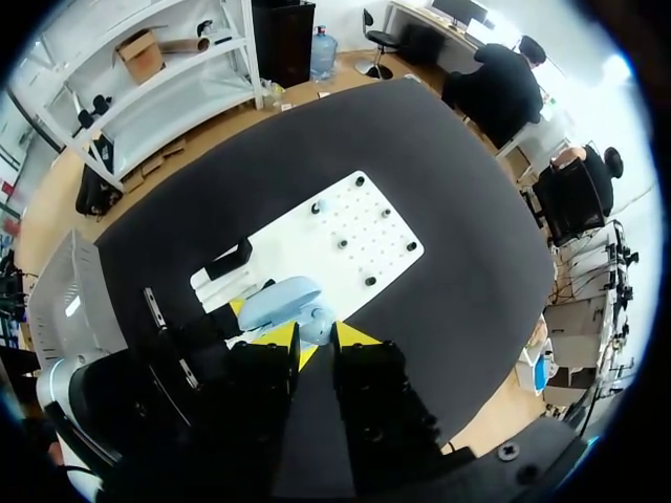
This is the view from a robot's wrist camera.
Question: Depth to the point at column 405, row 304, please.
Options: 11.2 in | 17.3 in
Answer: 11.2 in

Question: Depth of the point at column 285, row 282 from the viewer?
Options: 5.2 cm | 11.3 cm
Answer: 11.3 cm

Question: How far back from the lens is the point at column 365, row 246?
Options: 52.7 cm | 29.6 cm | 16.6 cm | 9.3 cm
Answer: 29.6 cm

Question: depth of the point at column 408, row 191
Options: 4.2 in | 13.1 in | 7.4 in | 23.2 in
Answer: 13.1 in

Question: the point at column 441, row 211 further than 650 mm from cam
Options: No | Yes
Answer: No

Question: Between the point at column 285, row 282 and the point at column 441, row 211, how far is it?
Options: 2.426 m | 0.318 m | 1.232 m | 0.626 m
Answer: 0.318 m

